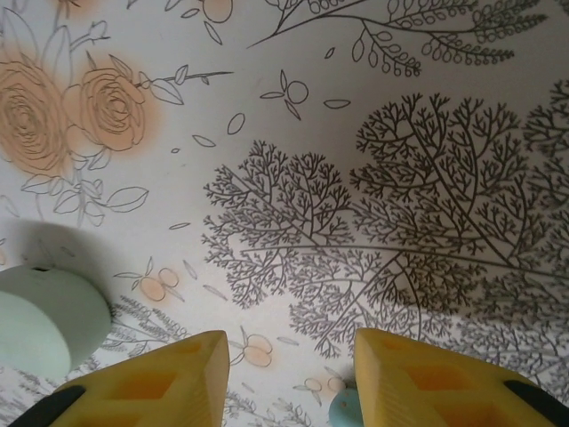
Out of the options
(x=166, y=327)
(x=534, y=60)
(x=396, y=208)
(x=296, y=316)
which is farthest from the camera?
(x=166, y=327)

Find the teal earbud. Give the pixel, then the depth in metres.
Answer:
(342, 412), 0.108 metres

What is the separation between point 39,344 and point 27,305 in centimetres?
1.7

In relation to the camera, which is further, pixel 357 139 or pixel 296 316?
pixel 296 316

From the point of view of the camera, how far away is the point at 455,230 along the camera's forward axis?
0.089 metres

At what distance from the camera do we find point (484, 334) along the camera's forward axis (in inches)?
3.78

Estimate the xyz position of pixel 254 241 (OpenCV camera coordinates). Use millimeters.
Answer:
(-10, 9, 111)

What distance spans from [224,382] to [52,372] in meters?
0.091

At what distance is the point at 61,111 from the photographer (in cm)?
11.9

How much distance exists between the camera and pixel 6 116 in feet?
0.423

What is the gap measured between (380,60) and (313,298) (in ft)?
0.233

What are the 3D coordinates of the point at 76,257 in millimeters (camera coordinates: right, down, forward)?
(-88, 19, 144)

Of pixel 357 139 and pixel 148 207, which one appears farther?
pixel 148 207

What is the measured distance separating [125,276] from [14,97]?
0.076 m

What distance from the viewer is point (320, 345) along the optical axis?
0.382ft

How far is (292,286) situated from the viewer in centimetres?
11.2

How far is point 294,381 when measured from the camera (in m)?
0.126

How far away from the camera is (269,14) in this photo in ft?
0.282
